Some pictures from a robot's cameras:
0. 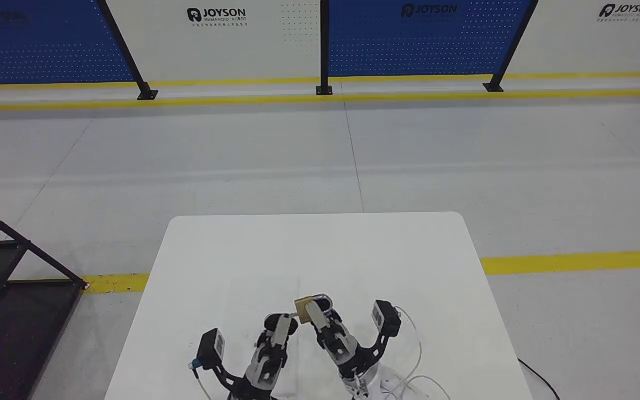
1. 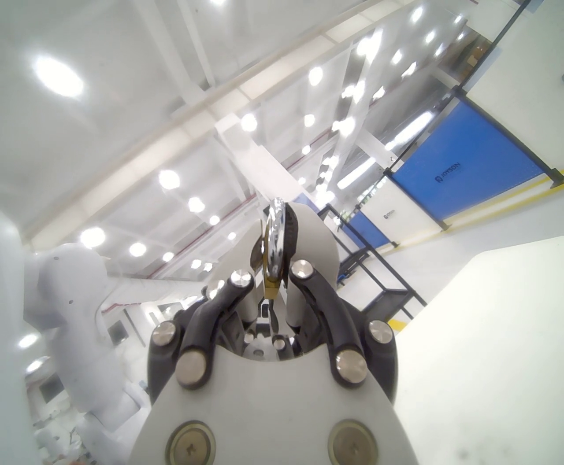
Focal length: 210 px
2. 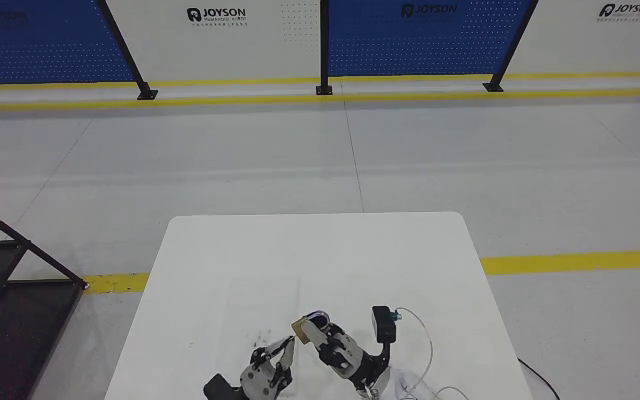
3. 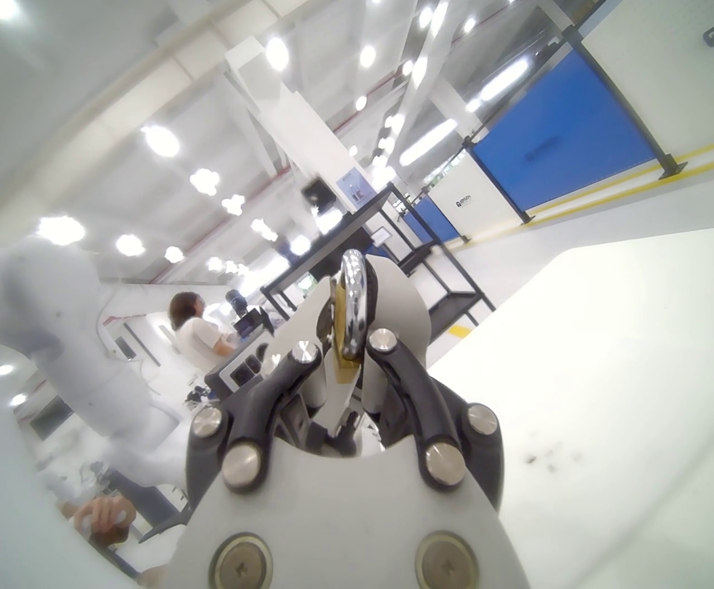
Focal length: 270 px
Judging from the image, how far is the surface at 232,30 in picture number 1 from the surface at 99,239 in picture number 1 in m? 3.91 m
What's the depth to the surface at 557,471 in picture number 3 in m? 0.25 m
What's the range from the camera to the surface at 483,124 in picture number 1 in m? 1.66 m
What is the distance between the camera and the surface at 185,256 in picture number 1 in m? 5.83 m
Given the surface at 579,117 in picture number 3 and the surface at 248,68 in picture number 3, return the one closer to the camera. The surface at 579,117 in picture number 3
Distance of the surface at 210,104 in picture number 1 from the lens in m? 3.11 m
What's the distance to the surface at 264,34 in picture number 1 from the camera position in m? 2.97 m
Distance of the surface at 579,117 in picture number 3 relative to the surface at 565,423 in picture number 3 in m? 2.38 m
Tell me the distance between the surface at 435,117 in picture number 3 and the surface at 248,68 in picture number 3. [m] 4.81 m
